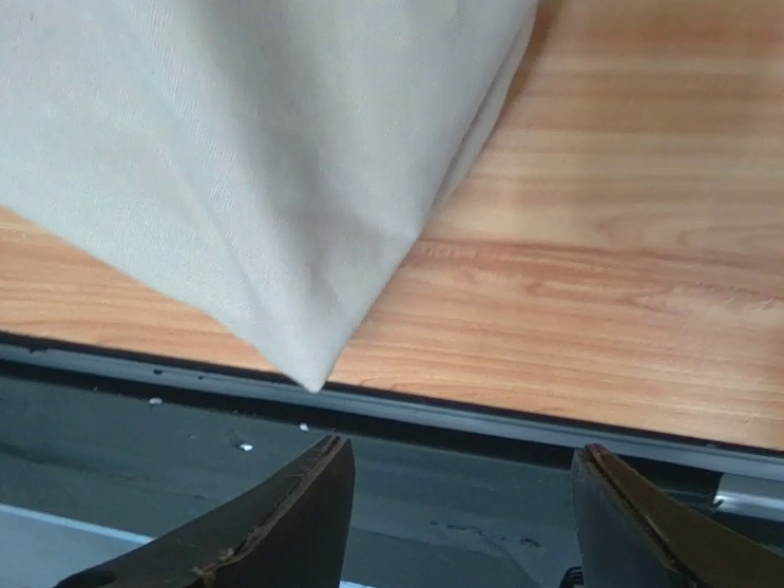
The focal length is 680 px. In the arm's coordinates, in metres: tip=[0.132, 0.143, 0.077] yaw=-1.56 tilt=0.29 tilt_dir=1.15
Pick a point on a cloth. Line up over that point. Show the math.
Cloth: at (229, 135)
Spot straight below the gripper: (522, 273)
Gap right in the picture ≈ -0.065 m
Gap up in the picture ≈ 0.048 m
Picture right, in the arm's axes = (cos(yaw), sin(yaw)) = (cos(-1.56), sin(-1.56)) = (0.011, -1.000)
Picture up, in the arm's axes = (-sin(yaw), cos(yaw)) = (1.000, 0.011)
Move = gap right · picture right + gap up · picture up = -0.065 · (0.011, -1.000) + 0.048 · (1.000, 0.011) = (0.047, 0.066) m
Target = tip + move = (0.132, 0.143) + (0.047, 0.066) = (0.179, 0.209) m
Distance to move = √(0.047² + 0.066²) = 0.081 m
Lined up already (within 0.02 m)? 0.081 ≥ 0.02, so no
